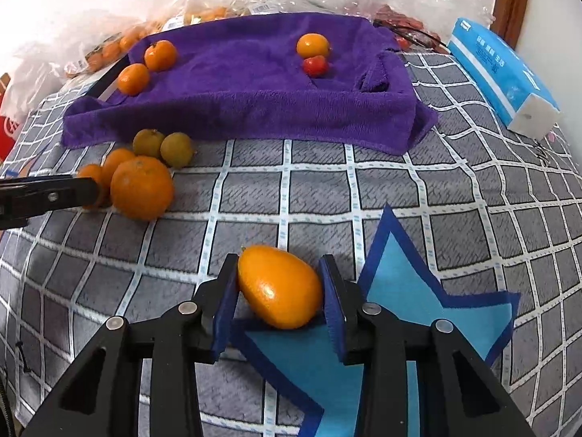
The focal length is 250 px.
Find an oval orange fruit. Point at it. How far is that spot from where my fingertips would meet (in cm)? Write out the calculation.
Where the fingertips would meet: at (283, 267), depth ~ 12.9 cm
Oval orange fruit: at (278, 287), depth ~ 9.2 cm
Forward = object depth - fingertip depth = 9.2 - 12.9 = -3.7 cm
Right of the fingertips ~ -0.2 cm
Down from the fingertips ~ -0.2 cm
Total distance = sqrt(forward**2 + right**2 + down**2) = sqrt((-3.7)**2 + (-0.2)**2 + (-0.2)**2) = 3.7 cm
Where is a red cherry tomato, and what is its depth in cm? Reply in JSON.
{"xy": [315, 65], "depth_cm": 19.8}
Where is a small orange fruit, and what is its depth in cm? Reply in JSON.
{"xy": [312, 44], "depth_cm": 21.2}
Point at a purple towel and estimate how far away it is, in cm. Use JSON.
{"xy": [256, 94], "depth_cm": 14.9}
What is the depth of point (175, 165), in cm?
16.3
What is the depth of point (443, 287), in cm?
10.5
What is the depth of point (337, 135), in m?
0.16
